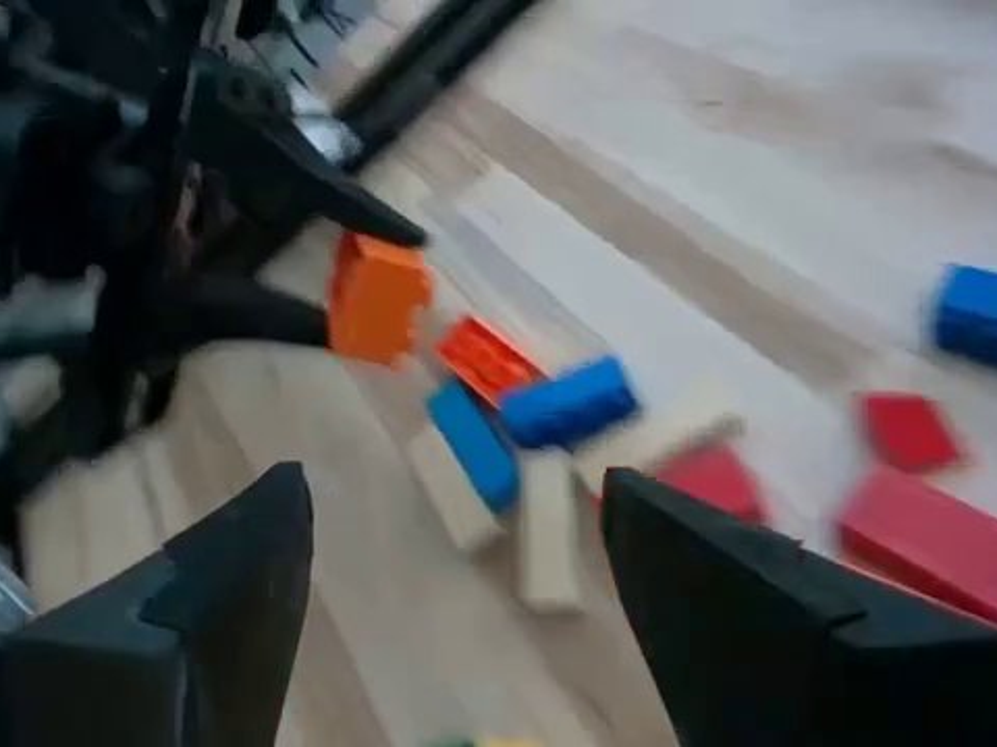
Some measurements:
In the wrist camera, up or down from the end effector centerline, how far is the plain tan wooden block at (466, 517) (cm)? Round it.
down: 14

Need the left-right offset of the red block at (914, 445) wrt the fingertips. (in cm) Round it.
right: 19

I need the approach-axis distance from the fingertips to the red block at (914, 445). (in cm) Round it. Just the number.
14

